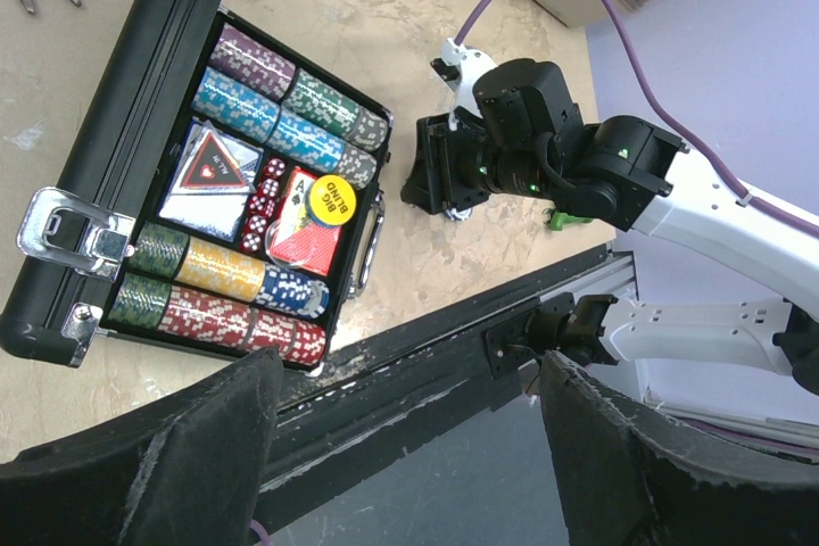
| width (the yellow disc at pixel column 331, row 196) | 4.9 centimetres |
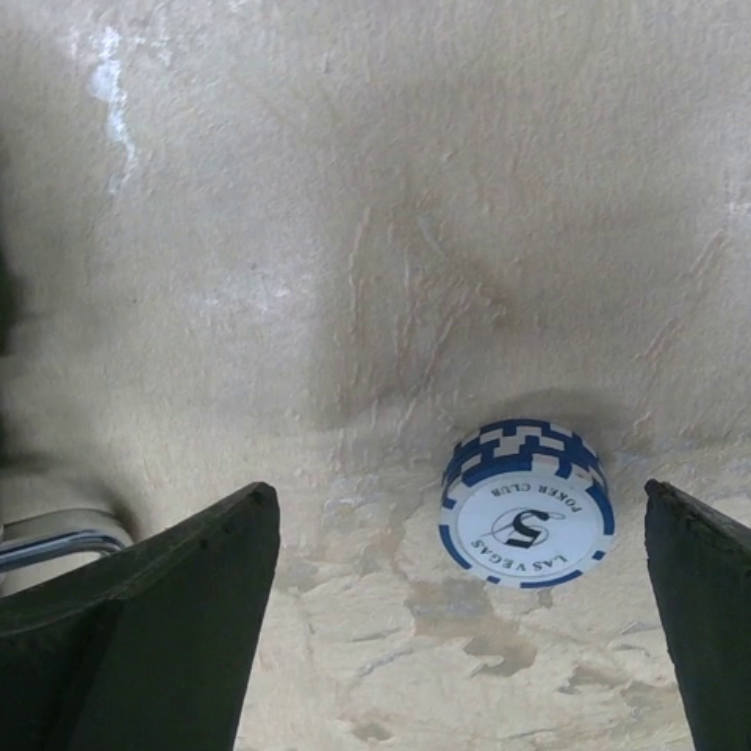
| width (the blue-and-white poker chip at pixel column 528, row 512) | 3.7 centimetres |
